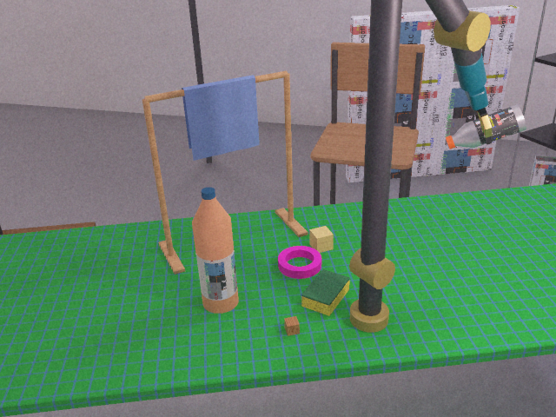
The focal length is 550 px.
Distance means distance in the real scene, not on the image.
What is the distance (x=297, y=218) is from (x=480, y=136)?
62.2cm

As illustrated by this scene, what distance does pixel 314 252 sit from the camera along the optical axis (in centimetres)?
147.0

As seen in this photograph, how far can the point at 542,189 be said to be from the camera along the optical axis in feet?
5.800

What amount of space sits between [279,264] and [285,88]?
46.2 centimetres

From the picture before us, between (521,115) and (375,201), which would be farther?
(521,115)

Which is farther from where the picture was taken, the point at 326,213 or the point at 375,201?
the point at 326,213

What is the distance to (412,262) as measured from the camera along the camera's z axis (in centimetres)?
145.4

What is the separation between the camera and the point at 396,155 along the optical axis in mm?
2360

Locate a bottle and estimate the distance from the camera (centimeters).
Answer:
(215, 254), 122.2 centimeters

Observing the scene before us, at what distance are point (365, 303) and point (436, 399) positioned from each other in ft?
2.608

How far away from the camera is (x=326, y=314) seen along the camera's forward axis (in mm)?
1289

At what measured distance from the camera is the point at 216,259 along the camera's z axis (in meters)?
1.228

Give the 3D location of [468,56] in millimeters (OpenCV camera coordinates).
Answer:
(356, -283, 1027)

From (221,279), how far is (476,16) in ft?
2.463

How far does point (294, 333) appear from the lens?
1.233 meters

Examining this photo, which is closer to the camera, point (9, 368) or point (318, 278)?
point (9, 368)

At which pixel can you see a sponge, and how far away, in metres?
[325, 292], 1.302 metres

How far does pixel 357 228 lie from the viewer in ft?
5.287

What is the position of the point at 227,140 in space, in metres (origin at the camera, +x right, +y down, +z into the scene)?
(-0.132, -0.176, 1.412)

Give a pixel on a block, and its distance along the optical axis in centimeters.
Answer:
(292, 326), 122.1 centimeters
